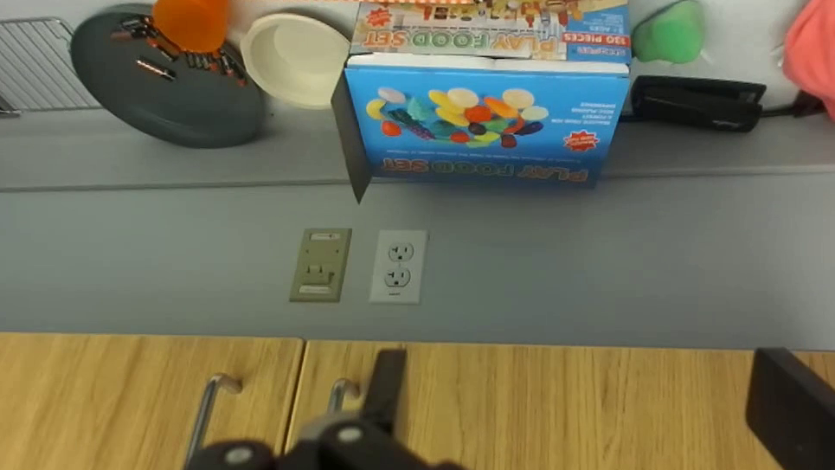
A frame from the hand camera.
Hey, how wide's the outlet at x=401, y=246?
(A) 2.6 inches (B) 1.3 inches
A
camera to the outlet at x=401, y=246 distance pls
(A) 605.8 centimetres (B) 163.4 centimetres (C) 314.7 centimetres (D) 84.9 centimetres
D
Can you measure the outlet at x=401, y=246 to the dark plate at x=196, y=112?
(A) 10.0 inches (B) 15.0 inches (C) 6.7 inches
B
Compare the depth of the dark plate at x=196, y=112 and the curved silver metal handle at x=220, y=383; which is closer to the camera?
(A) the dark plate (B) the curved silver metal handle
B
